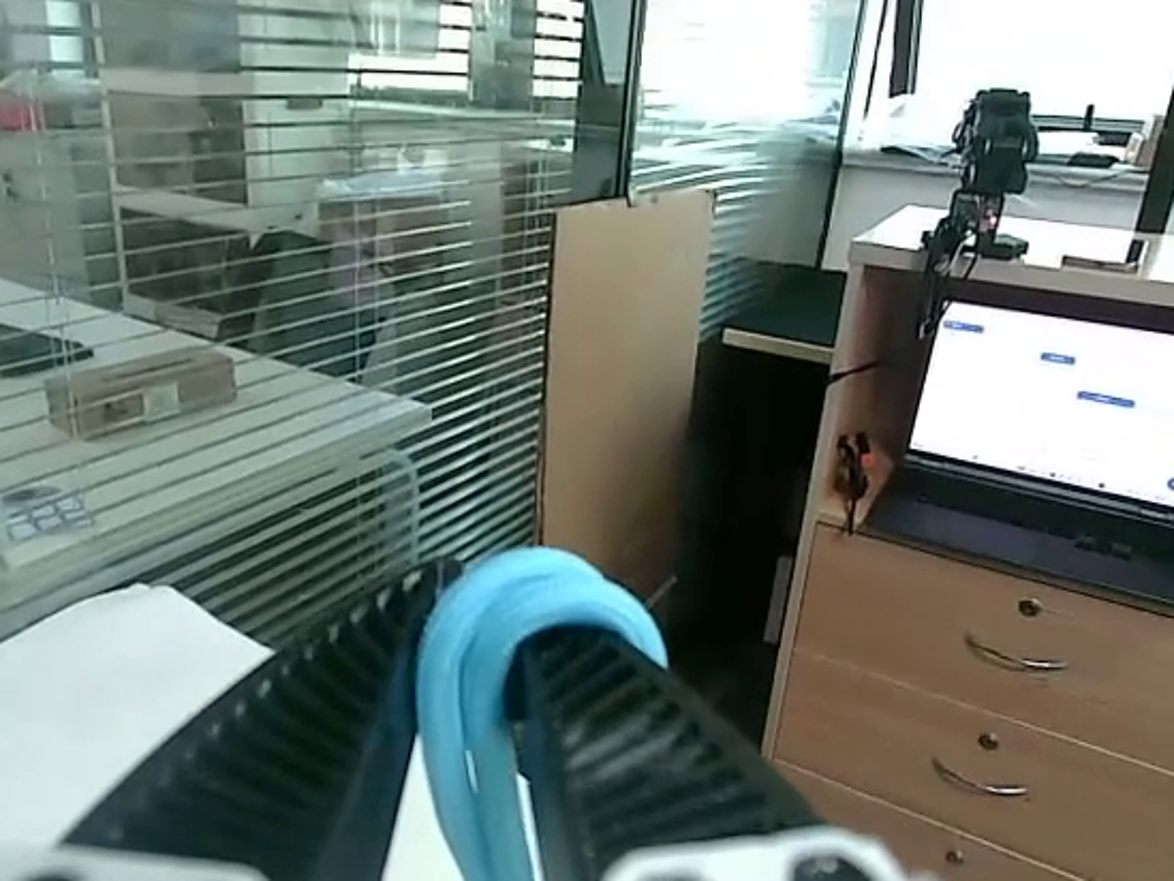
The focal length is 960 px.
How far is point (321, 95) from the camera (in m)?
0.873
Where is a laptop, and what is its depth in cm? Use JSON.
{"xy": [1044, 462], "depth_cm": 130.0}
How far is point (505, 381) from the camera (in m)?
1.228
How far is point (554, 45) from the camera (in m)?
1.139
